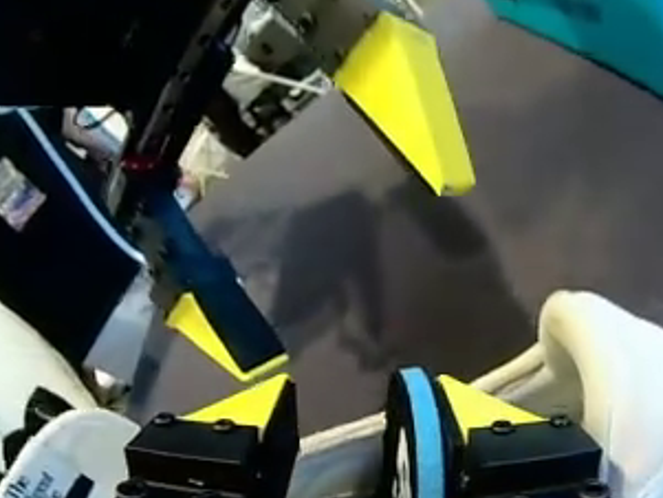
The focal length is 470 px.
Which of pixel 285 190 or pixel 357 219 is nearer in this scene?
pixel 357 219

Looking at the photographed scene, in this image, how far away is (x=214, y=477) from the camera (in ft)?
0.25

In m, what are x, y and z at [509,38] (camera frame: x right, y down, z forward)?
(0.190, -0.224, 0.435)

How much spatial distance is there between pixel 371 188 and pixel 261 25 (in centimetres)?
235.1

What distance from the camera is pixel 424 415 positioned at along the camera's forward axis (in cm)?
9.0

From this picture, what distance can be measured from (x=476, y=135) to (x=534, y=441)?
33.6 cm

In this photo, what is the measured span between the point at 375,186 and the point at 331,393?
8.45 inches

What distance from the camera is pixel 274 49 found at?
97.28 inches

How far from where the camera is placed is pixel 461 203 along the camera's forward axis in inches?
13.08

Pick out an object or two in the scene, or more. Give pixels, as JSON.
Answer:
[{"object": "insole", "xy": [412, 488]}]

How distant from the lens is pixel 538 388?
0.388 ft

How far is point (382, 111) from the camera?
9.5 centimetres

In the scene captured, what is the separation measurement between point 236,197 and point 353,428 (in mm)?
647

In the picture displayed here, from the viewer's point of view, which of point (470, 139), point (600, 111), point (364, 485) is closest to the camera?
point (364, 485)

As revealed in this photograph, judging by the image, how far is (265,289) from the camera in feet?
1.55

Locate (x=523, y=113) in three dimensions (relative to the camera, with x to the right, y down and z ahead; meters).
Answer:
(0.156, -0.109, 0.343)

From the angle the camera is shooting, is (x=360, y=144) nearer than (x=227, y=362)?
No

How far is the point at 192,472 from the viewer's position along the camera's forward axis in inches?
3.04
